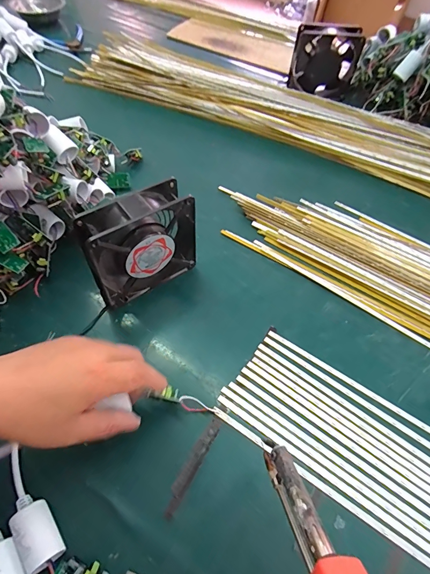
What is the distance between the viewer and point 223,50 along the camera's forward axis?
0.86 meters

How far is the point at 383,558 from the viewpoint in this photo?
283mm

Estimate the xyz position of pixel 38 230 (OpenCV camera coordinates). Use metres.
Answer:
(-0.202, -0.064, 0.396)

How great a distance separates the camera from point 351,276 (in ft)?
1.47

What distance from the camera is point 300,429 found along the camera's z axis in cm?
34.2

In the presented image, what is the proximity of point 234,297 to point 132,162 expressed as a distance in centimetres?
30.6

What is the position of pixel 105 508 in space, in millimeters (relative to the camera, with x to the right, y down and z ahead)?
(-95, 192, 299)

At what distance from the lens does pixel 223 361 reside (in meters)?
0.38

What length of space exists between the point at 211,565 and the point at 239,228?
0.38 m

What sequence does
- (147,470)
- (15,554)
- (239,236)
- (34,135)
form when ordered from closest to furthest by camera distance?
(15,554)
(147,470)
(34,135)
(239,236)

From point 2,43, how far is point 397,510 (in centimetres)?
106.8

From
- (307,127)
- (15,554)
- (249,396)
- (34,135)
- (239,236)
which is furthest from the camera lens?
(307,127)

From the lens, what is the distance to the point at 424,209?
53.1cm

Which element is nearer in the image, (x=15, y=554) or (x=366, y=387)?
(x=15, y=554)

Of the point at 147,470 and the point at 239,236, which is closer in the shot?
the point at 147,470

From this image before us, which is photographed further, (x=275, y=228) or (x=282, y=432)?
(x=275, y=228)

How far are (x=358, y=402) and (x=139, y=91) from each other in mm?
680

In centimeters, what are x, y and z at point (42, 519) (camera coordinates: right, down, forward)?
(-13.6, 18.4, 27.3)

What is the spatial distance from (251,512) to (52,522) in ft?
0.54

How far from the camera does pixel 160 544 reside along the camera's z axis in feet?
0.93

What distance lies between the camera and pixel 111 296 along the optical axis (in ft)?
1.29

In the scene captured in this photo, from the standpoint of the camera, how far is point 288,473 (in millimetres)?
240

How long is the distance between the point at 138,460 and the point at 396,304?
0.34m
